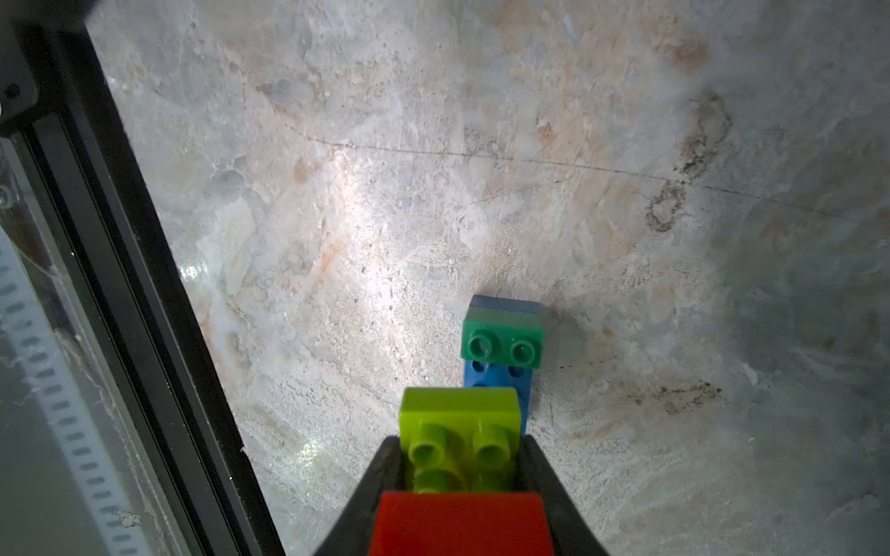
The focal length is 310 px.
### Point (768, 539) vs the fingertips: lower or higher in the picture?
Lower.

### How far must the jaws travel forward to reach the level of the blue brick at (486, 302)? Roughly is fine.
Approximately 7 cm.

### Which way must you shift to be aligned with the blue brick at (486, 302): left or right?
Right.

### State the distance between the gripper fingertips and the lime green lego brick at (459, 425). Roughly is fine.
Approximately 2 cm.

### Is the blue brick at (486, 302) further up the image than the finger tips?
Yes.

